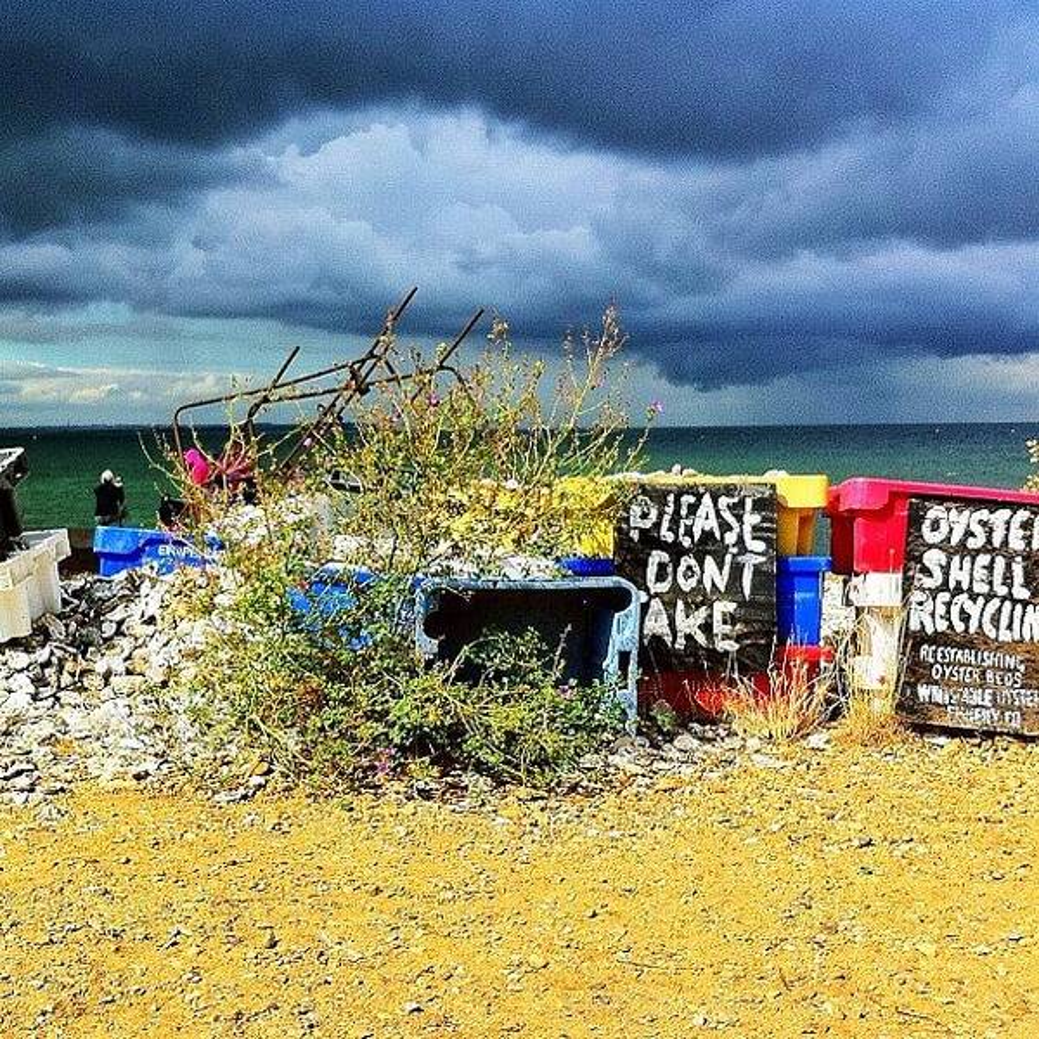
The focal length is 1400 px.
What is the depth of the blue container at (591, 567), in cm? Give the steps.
Opposite edges: (560, 565), (615, 567)
Actual size ~ 32.8 cm
Size in pixels = sqrt((615 - 560)**2 + (567 - 565)**2) = 55 px
Distance from the camera = focal length * actual size / size in pixels = 1400 * 32.8 / 55 = 834.9 cm
